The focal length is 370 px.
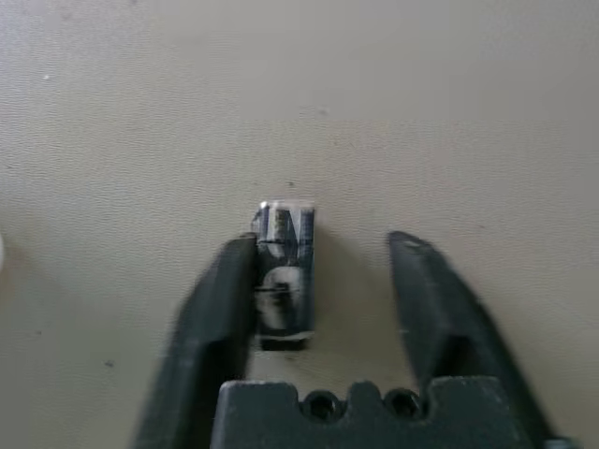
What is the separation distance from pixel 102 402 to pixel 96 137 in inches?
3.15

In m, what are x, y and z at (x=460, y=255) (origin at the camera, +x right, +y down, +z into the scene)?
(0.051, 0.010, 0.112)

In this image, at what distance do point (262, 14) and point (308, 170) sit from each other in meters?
0.057

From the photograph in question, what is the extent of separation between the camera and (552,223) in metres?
0.111

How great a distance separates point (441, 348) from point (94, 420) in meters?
0.096

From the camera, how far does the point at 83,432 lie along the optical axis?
0.333ft

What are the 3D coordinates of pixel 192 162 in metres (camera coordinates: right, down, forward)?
(-0.032, -0.019, 0.114)

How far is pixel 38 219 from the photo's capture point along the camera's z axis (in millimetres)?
114

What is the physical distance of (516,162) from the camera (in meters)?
0.113

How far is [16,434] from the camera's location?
3.98 inches

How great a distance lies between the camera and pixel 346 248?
0.371 feet

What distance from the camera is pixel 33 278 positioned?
111 mm

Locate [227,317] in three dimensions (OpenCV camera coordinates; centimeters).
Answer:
(-1.4, 2.0, 7.8)

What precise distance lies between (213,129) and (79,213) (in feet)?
0.162

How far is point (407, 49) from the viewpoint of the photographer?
0.119m

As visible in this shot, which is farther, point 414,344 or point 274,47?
point 274,47

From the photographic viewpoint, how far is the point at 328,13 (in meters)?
0.123

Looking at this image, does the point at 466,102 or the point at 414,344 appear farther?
the point at 466,102

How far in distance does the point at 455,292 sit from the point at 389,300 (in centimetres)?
2.9

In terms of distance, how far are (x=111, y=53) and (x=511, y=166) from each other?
0.440ft
